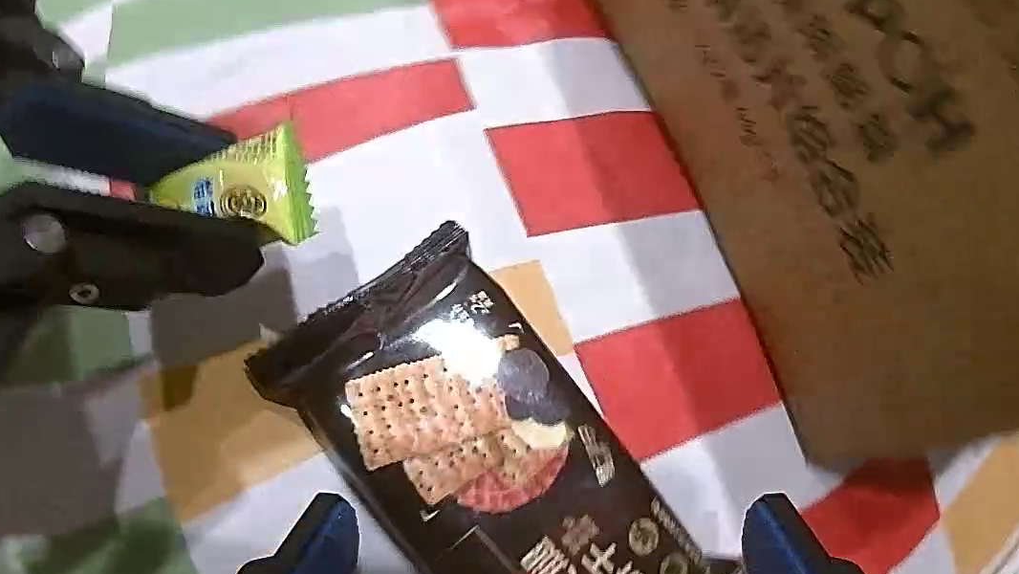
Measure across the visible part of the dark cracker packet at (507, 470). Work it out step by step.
Real size ≈ 5.4 cm
Edge pixels: (411, 558), (586, 399)
Apparent size = √((586 - 411)² + (558 - 399)²) = 236 px
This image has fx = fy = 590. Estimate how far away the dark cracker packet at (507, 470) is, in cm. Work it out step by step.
Distance from the camera = focal length × real size / apparent size = 590 × 5.4 / 236 = 13.5 cm
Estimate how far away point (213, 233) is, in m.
0.092
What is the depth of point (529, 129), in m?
0.172
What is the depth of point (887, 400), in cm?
13.0
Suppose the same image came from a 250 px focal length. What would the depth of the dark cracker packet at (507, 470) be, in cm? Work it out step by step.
Distance from the camera = focal length × real size / apparent size = 250 × 5.4 / 236 = 5.7 cm
